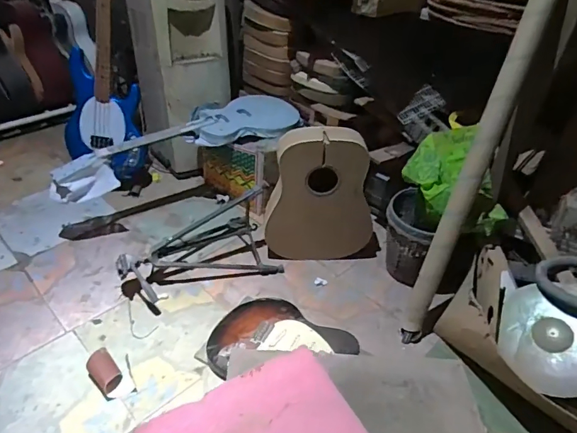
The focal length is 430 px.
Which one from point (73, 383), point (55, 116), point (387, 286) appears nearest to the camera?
point (73, 383)

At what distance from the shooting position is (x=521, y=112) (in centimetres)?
120.8

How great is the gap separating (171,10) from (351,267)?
1.141 m

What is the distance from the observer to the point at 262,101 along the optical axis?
72.76 inches

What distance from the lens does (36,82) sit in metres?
2.088

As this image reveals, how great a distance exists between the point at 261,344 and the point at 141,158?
0.972m

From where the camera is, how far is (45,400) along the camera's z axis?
1.121 m

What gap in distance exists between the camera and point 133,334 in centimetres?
129.1

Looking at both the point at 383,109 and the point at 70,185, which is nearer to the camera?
the point at 70,185

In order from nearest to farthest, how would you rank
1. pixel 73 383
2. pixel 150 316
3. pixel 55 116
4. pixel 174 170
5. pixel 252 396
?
pixel 252 396, pixel 73 383, pixel 150 316, pixel 174 170, pixel 55 116

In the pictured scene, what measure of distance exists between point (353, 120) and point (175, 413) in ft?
3.957

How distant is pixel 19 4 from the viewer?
192.6 centimetres

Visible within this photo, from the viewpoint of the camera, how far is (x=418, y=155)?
131.5 cm

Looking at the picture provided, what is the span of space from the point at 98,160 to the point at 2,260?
0.505 m

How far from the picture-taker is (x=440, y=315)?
135.6 centimetres

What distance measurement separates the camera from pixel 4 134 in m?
2.060

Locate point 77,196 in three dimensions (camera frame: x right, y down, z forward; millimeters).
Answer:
(-706, -69, 1432)

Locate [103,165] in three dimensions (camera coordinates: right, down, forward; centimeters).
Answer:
(-63.0, -17.3, 145.5)

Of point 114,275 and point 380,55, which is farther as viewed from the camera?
point 380,55

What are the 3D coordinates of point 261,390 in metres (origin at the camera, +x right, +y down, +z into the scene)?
(-0.048, 0.305, 0.747)

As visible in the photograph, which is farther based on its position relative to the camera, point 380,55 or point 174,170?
point 174,170

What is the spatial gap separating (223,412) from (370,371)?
278 mm

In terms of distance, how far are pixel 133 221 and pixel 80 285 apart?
34.0 cm
